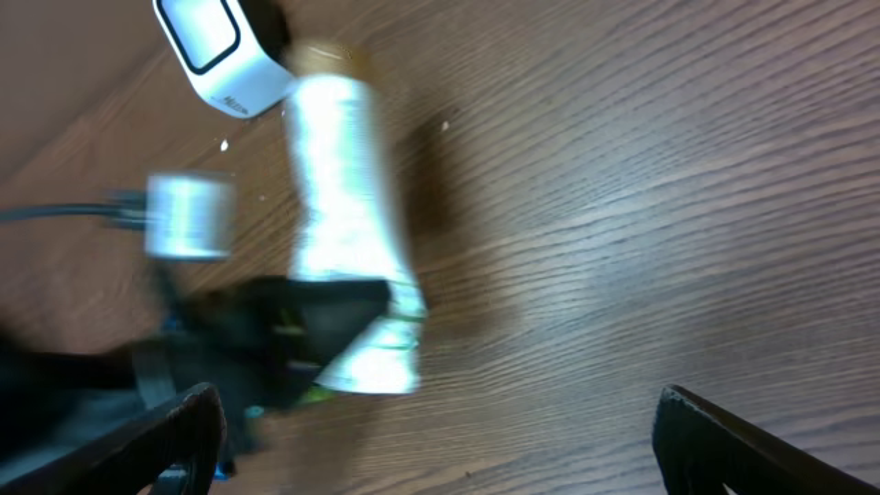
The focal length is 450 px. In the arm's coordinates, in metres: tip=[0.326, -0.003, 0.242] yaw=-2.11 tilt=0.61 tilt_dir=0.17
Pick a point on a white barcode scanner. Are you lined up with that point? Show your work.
White barcode scanner: at (227, 35)
Spot straight below the gripper: (583, 301)
Gap right in the image ≈ -0.297 m
Gap up in the image ≈ 0.231 m
Image right, in the arm's axes = (cos(yaw), sin(yaw)) = (cos(-2.11), sin(-2.11)) = (-0.513, -0.858)
Image up, in the arm's axes = (-sin(yaw), cos(yaw)) = (0.858, -0.513)
Move = gap right × image right + gap up × image up = -0.297 × (-0.513, -0.858) + 0.231 × (0.858, -0.513) = (0.351, 0.136) m
Goal = tip + move = (0.326, -0.003) + (0.351, 0.136) = (0.677, 0.133) m
Length of the move = √(0.351² + 0.136²) = 0.376 m
Lined up (within 0.02 m)? 0.376 ≥ 0.02, so no
